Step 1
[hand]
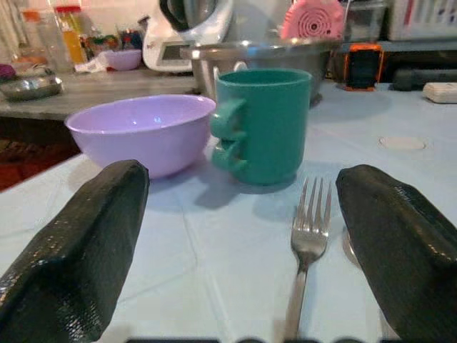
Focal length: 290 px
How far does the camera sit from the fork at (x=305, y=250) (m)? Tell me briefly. About 0.183 m.
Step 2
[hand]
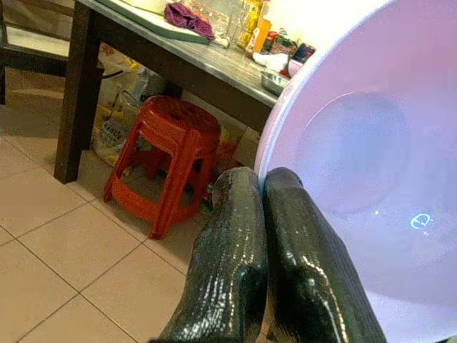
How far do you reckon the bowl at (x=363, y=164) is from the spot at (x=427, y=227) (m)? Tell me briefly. Best guess: 0.051 m.
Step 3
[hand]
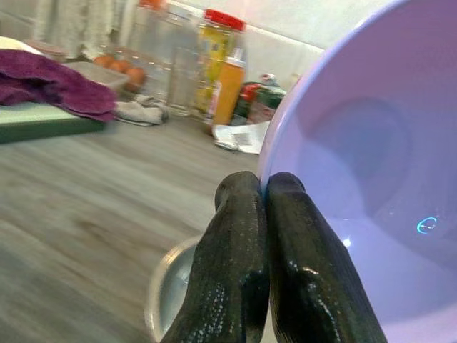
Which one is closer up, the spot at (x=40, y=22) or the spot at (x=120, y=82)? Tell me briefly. The spot at (x=120, y=82), it seems.
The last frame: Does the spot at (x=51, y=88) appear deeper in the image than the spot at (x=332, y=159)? yes
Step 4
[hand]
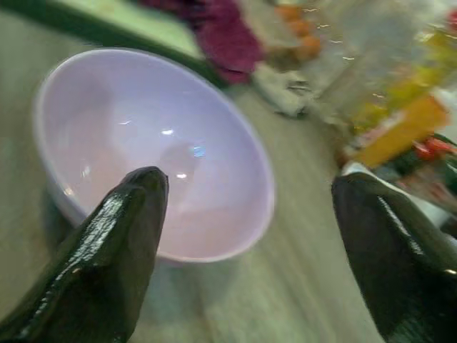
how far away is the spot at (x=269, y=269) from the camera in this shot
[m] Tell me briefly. The spot at (x=269, y=269) sits about 0.231 m away.
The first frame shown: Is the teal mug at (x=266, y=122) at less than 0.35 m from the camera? yes
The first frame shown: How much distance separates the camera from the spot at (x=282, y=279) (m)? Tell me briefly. I'd estimate 0.166 m.
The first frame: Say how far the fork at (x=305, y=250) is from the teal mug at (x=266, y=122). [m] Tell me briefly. 0.095 m
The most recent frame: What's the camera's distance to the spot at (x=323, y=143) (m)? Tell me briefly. It's roughly 0.425 m from the lens.
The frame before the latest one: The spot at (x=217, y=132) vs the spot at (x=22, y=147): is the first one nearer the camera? no
